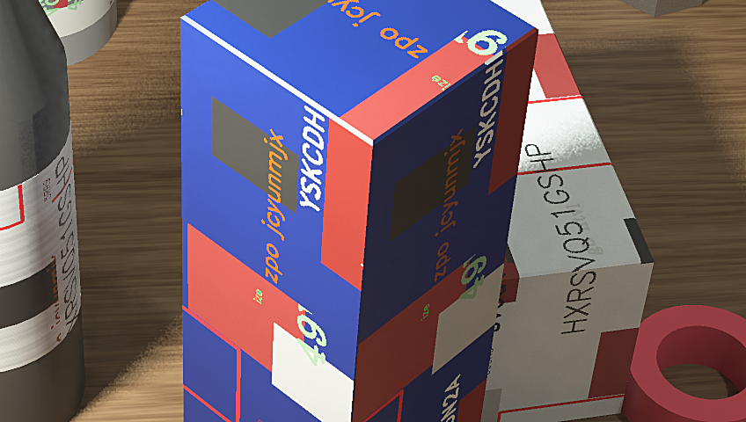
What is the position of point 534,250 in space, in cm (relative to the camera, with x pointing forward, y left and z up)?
(63.5, -4.9, -1.2)

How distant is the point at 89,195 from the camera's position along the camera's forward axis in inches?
29.35

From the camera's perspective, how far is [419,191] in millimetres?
514

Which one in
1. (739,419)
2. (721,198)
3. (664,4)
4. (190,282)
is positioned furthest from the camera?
(664,4)

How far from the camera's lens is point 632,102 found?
0.799 m

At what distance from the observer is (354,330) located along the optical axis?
529mm

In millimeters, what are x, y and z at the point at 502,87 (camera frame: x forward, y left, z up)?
(519, -32, 31)

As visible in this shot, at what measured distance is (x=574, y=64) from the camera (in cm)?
81.3

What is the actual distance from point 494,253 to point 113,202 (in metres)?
0.217

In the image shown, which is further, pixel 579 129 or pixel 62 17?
pixel 62 17

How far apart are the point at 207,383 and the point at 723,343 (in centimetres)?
19.0

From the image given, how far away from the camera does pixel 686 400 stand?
66.8 centimetres

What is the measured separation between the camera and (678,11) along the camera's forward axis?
33.08 inches

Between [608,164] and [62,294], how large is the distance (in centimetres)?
17.7

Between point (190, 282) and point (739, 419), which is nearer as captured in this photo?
point (190, 282)

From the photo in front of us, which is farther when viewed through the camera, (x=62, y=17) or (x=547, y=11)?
(x=547, y=11)

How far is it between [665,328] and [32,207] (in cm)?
22.1

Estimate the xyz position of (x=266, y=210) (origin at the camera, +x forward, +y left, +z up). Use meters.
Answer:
(0.529, 0.027, 0.000)

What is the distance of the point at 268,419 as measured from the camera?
0.584 m

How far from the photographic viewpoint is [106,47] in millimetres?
804

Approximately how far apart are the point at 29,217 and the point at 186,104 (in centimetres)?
8.7

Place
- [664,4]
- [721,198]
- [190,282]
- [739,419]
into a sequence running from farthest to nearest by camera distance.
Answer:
[664,4] > [721,198] > [739,419] > [190,282]

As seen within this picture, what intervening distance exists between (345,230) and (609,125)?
29.8cm
